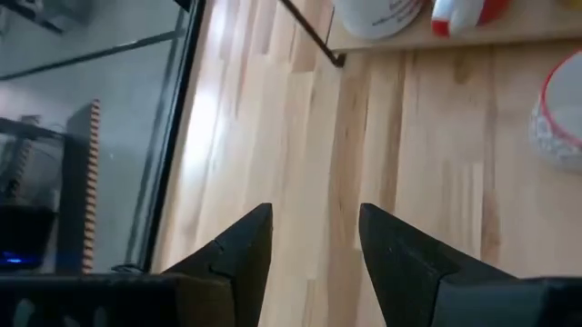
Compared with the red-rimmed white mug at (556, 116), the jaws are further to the left in the image.
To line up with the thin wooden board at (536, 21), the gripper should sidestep right.
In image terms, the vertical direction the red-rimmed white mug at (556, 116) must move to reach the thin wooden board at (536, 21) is up.
